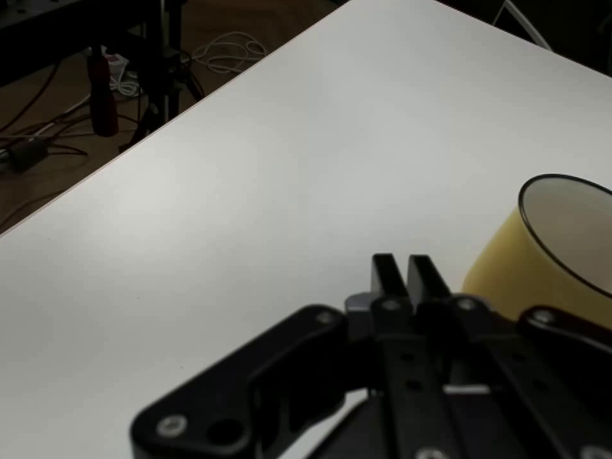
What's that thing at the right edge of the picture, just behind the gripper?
A yellow cup with a dark rim
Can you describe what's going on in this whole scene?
A black gripper with visible screws hovers over a mostly bare white table, with a yellow, dark-rimmed cup close by on the right. Beyond the table's edge at the upper left, cables lie on a brown floor near some dark equipment and a red-handled tool.
Give me the range from the camera to the table at (216,216). (in cm) A rough figure will do. Digits only.
31
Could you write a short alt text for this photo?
A black robot gripper reaches over a white tabletop beside a yellow, dark-rimmed cup.
